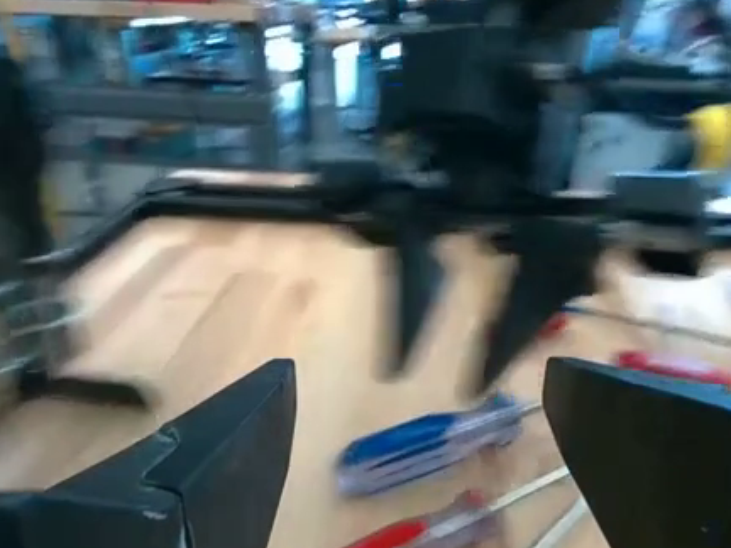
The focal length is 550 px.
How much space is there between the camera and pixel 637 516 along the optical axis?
7.8cm

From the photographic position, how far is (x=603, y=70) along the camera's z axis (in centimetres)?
22.8

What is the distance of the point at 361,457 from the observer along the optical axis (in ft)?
0.91

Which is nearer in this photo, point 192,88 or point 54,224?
point 54,224

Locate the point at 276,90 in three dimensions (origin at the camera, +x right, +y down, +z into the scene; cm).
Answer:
(-33.8, -69.8, 211.3)

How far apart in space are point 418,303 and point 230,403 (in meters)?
0.18

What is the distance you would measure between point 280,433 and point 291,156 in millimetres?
2467

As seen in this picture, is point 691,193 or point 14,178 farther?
point 14,178

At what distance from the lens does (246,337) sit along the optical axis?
41.3 centimetres

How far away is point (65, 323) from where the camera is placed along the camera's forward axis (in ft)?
0.94

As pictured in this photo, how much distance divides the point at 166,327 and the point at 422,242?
0.25 m

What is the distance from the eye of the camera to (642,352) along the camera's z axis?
38.4 centimetres

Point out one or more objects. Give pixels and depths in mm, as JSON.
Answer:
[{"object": "blue-handled screwdriver", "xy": [437, 443], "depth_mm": 288}]

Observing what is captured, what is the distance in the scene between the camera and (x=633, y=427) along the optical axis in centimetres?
7.9

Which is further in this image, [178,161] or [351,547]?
[178,161]

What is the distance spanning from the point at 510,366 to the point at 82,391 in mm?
264

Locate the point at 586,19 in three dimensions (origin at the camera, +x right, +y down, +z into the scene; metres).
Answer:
(0.090, -0.103, 0.222)

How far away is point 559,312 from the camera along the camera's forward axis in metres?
0.23
